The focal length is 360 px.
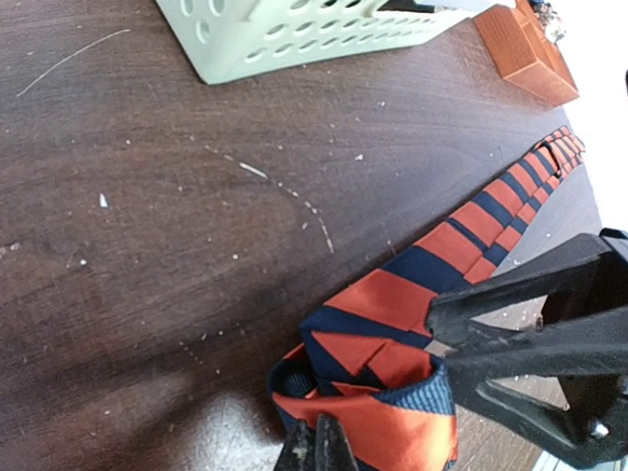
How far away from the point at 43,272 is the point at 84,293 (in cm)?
1.5

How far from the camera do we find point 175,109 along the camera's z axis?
0.129m

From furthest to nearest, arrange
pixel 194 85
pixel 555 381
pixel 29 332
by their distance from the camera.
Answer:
pixel 555 381
pixel 194 85
pixel 29 332

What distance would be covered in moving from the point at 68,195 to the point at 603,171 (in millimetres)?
801

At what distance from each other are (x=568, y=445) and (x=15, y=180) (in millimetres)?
207

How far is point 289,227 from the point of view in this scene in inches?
5.80

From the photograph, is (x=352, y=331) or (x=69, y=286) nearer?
(x=69, y=286)

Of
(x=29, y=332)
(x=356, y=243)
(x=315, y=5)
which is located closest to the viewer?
(x=29, y=332)

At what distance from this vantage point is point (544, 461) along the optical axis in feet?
0.809

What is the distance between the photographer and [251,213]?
0.456 ft

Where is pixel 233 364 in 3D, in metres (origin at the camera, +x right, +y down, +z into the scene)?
(-0.029, 0.046, 0.121)

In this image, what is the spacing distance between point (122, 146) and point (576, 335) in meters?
0.160

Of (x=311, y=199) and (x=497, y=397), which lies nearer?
(x=497, y=397)

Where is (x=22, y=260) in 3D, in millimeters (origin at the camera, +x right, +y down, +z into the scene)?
(-91, 7, 88)

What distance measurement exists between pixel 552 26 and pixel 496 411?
1.915 ft

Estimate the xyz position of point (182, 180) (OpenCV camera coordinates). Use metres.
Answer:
(-0.048, -0.020, 0.126)

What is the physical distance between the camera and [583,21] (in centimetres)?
50.2

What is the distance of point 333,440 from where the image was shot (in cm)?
7.6

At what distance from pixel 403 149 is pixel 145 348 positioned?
16.9 centimetres

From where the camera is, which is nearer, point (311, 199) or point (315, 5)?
point (315, 5)

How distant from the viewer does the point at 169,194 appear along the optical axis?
4.79 inches

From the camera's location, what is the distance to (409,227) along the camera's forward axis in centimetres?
19.0

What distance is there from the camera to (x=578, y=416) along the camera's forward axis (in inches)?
3.77
